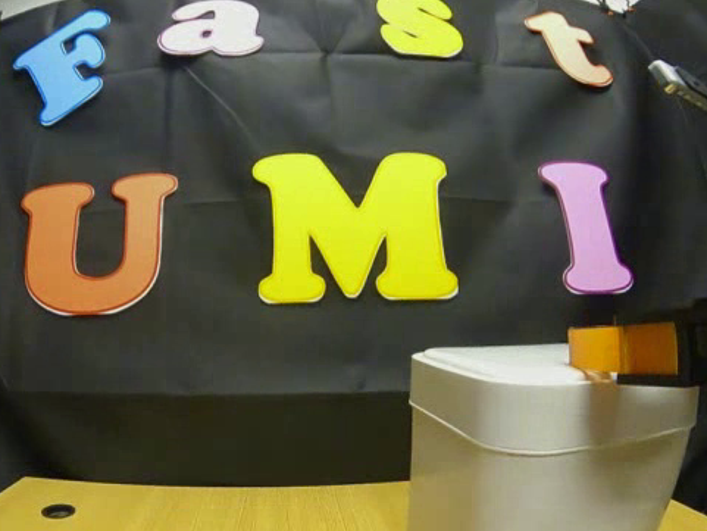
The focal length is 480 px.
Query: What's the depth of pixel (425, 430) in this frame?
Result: About 35.7 cm.
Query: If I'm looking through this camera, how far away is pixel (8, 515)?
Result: Roughly 42.1 cm.
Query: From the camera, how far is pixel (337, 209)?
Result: Roughly 79.6 cm.
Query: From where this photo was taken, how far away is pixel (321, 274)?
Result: I'd estimate 76.5 cm.
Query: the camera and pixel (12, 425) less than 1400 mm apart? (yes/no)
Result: Yes.
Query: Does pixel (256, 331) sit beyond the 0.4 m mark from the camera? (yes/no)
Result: Yes.
